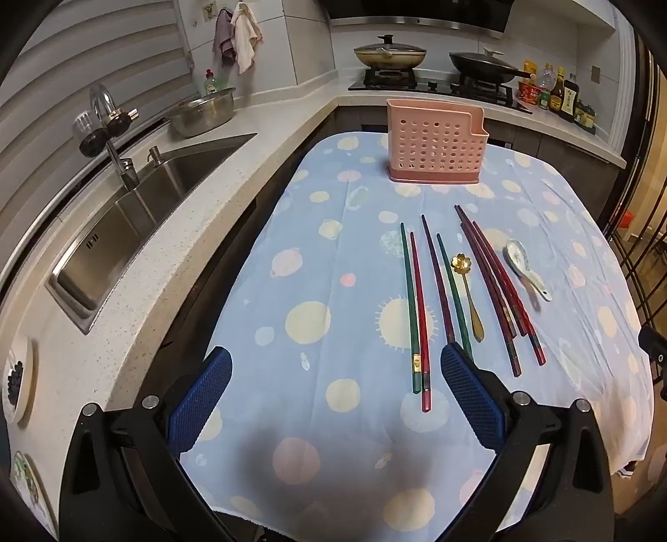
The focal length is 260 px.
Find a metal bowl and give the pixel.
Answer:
(202, 111)

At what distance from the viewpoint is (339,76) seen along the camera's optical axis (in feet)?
3.70

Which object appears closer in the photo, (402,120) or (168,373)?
(168,373)

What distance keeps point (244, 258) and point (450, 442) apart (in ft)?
1.26

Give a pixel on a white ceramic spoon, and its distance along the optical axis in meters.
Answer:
[525, 267], 0.281 meters

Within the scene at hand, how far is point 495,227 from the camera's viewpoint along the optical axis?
0.35 metres

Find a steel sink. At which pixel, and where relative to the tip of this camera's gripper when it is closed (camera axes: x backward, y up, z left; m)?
(138, 217), offset (-0.458, 0.193, 0.583)

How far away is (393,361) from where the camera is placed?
0.792ft

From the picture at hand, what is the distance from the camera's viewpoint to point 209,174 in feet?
1.43

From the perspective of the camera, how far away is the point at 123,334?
8.45 inches

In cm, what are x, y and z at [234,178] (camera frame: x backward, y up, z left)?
(-40.3, 16.0, 17.2)

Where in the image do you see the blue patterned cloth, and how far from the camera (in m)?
(317,259), 0.338 m

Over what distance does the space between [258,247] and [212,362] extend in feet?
0.95

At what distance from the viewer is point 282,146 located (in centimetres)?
48.3

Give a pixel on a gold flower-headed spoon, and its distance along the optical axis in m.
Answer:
[469,292], 0.281 m

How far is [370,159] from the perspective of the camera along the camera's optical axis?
50.5cm

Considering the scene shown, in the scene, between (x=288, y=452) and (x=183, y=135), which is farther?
(x=183, y=135)

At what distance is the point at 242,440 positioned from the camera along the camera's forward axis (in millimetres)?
199

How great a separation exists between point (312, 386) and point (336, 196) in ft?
1.00

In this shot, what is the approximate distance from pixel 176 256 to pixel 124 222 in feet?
1.65

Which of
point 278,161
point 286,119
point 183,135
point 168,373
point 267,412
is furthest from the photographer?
point 183,135

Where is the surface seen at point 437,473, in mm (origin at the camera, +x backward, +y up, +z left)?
(-161, -181, -93)

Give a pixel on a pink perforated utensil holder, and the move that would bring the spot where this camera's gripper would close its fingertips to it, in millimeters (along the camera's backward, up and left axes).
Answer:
[436, 148], offset (-249, 243, -175)
